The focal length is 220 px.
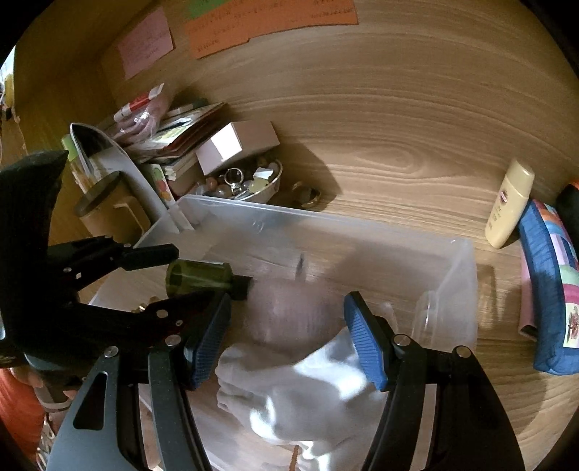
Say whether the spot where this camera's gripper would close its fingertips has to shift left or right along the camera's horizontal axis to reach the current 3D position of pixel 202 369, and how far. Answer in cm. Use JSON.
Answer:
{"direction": "left", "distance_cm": 3.2}

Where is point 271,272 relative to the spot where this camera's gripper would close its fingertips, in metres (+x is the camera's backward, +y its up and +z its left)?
(-0.084, 0.006, 0.015)

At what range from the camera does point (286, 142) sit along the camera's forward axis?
25.8 cm

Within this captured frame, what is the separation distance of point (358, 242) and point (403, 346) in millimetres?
94

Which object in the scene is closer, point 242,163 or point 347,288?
point 347,288

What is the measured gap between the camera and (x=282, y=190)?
259 mm

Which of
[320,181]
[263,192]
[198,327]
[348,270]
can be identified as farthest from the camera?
[320,181]

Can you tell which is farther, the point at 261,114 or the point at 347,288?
the point at 261,114

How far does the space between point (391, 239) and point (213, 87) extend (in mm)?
277

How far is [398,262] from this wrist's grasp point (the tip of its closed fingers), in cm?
8.6

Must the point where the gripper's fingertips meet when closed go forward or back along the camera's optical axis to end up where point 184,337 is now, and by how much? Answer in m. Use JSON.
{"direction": "back", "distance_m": 0.054}

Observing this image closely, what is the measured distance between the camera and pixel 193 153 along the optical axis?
23.5cm

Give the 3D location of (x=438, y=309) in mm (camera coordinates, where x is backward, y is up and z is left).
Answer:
(-131, -50, -112)

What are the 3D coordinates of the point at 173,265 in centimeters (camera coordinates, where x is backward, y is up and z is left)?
(-16.6, -2.0, 9.2)

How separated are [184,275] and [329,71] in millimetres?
234

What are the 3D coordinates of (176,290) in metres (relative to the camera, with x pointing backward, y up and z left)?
(-0.160, -0.039, 0.087)

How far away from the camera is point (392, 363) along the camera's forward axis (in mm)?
65

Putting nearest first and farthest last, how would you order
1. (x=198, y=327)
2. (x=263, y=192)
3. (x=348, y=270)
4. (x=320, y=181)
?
(x=198, y=327) → (x=348, y=270) → (x=263, y=192) → (x=320, y=181)

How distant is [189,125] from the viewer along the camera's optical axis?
205 millimetres

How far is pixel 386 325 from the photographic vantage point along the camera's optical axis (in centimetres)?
8.4

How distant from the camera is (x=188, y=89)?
0.244 m

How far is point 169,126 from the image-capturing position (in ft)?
0.705

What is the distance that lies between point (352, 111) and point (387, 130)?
0.041 m

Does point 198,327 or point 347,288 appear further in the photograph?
point 347,288

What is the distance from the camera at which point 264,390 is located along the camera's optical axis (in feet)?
0.322

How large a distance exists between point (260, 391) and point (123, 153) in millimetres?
265

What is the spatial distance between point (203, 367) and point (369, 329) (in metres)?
0.066
